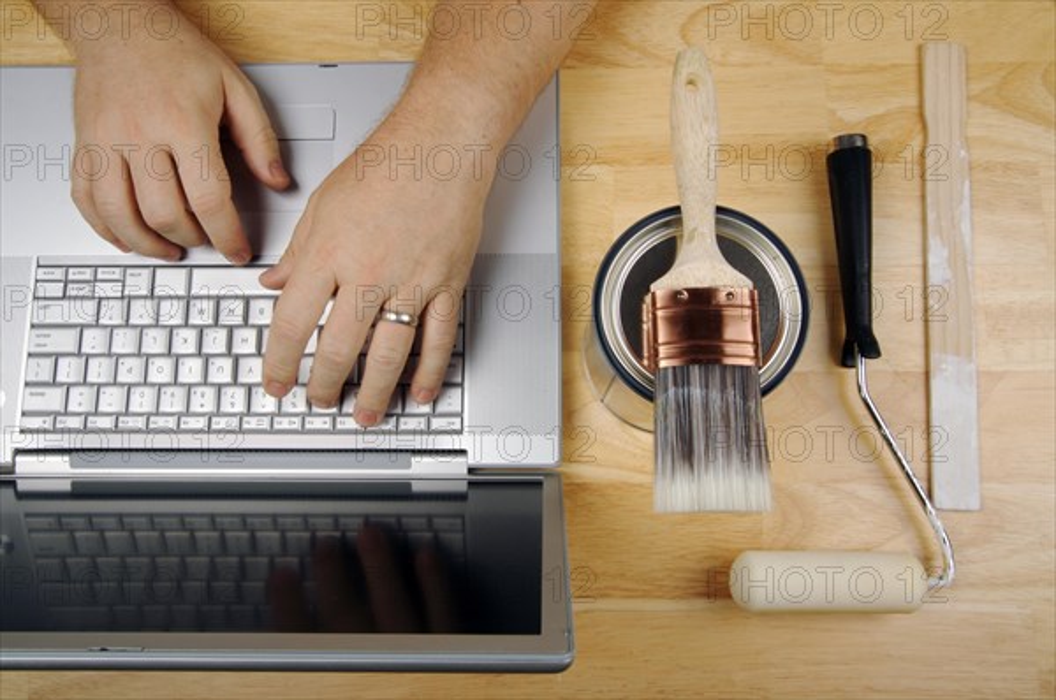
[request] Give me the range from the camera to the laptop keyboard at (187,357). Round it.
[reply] Depth: 0.67 meters.
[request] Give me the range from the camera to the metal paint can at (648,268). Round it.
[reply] Depth: 0.65 meters.
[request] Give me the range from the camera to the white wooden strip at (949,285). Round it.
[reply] Depth: 0.71 meters.
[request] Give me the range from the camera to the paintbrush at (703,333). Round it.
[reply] Depth: 0.58 meters.
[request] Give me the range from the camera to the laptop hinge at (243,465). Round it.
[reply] Depth: 0.67 meters.
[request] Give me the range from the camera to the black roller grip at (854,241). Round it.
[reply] Depth: 0.69 meters.
